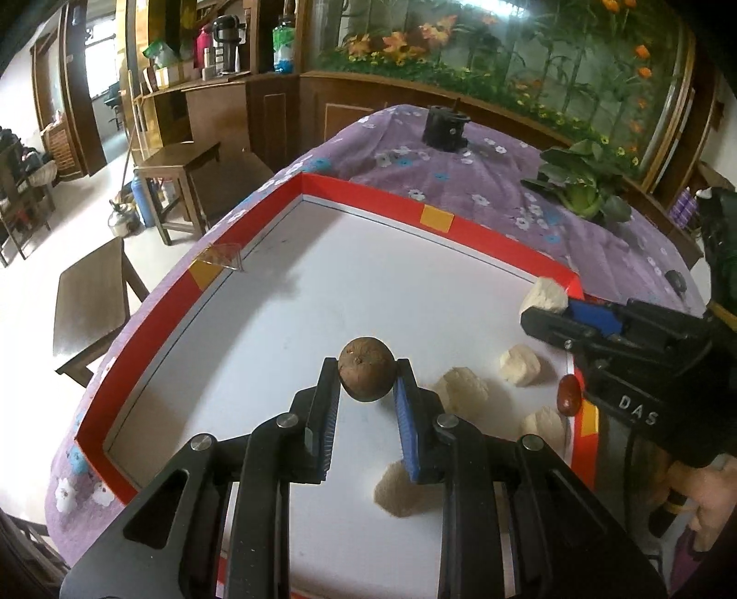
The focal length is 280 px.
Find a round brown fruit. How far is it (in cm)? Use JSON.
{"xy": [367, 367], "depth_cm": 10.3}
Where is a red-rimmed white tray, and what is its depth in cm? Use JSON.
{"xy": [341, 261], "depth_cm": 20.0}
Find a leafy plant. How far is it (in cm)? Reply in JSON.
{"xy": [574, 175], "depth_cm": 26.7}
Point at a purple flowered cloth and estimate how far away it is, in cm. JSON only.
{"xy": [382, 152], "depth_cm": 33.1}
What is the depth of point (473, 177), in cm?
33.0
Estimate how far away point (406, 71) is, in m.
0.912
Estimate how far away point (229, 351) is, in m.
0.147
